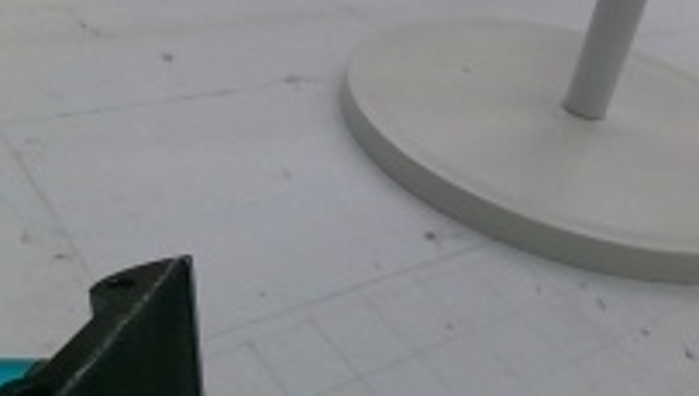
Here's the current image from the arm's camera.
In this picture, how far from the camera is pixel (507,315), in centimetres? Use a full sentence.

Relative to the camera, pixel (507,315) sits at a depth of 22.8 centimetres.

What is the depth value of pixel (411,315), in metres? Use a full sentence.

Relative to the camera, pixel (411,315) sits at a depth of 0.222 metres.

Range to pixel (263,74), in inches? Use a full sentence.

Pixel (263,74) is at a depth of 13.9 inches.

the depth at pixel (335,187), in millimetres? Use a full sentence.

The camera is separated from pixel (335,187) by 278 millimetres.

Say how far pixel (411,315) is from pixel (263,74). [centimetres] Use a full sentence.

Measured point to point, pixel (411,315) and pixel (263,74) are 17.0 centimetres apart.

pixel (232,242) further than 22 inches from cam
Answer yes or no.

no

